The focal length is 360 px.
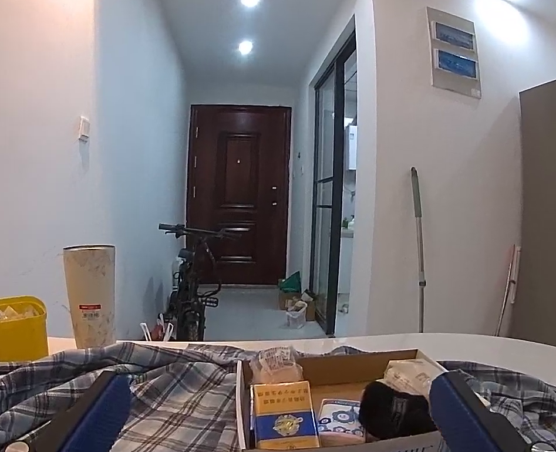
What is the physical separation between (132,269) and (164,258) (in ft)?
3.211

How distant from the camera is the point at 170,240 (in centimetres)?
331.1

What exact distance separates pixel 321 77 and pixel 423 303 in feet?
7.547

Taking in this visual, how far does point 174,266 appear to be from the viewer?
3483mm

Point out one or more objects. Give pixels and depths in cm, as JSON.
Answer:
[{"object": "yellow-and-blue packet", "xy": [285, 416], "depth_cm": 28.1}, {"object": "yellow tub", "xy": [17, 337], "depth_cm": 37.2}, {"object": "wrapped bun", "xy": [276, 366], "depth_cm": 33.0}, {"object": "bicycle", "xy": [194, 284], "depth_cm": 256.7}, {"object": "tall pale cup", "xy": [91, 296], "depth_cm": 46.5}]

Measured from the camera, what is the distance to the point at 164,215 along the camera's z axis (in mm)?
3068

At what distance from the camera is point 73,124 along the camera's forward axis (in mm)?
1174

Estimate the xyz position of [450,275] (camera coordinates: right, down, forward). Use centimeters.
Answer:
(89.2, 23.8, 170.3)

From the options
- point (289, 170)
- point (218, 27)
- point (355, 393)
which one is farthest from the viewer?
point (289, 170)

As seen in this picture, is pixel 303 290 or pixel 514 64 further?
pixel 303 290

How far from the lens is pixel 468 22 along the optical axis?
65.66 inches

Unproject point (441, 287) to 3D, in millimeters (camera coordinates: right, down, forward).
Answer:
(841, 301, 1698)

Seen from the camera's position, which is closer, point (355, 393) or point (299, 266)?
point (355, 393)

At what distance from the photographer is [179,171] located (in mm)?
3727

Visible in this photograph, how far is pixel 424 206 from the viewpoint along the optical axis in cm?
167.9

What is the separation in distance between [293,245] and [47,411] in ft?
12.571

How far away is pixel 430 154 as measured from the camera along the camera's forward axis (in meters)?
1.677

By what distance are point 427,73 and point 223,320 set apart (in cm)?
248.1
